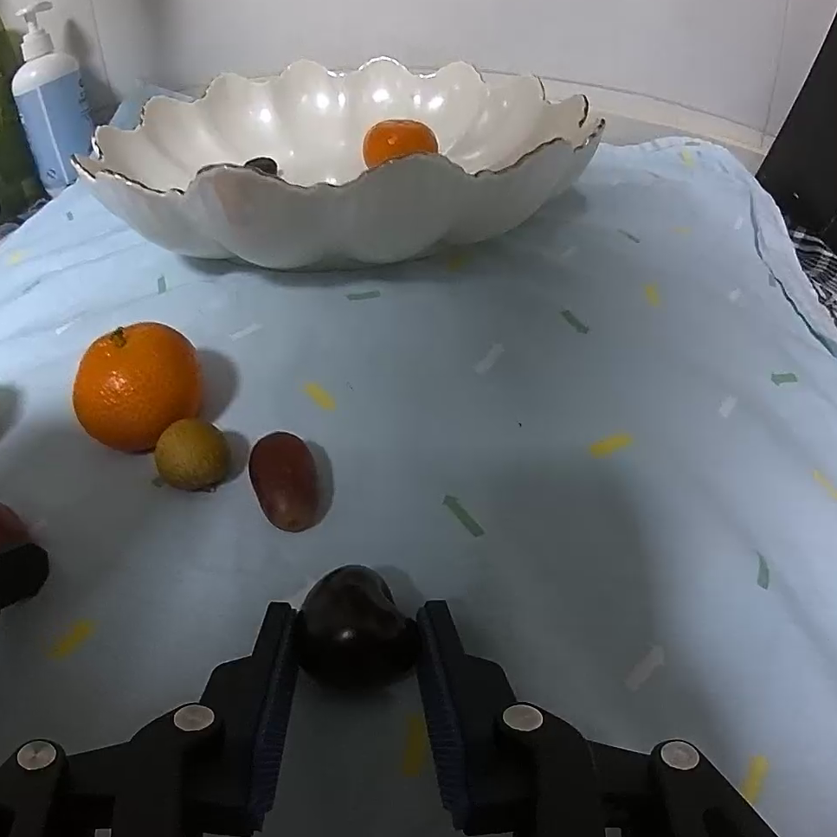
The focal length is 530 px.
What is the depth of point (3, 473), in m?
0.171
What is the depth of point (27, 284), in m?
0.258
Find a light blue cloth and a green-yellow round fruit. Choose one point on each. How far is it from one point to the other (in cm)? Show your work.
Light blue cloth: at (702, 543), depth ~ 13.5 cm
Green-yellow round fruit: at (192, 449), depth ~ 15.3 cm
Offset in the image plane ~ 15.5 cm
Depth offset = 15.3 - 13.5 = 1.8 cm
Distance = sqrt(offset in the image plane**2 + depth offset**2) = sqrt(15.5**2 + 1.8**2) = 15.6 cm
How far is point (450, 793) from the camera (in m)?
0.073
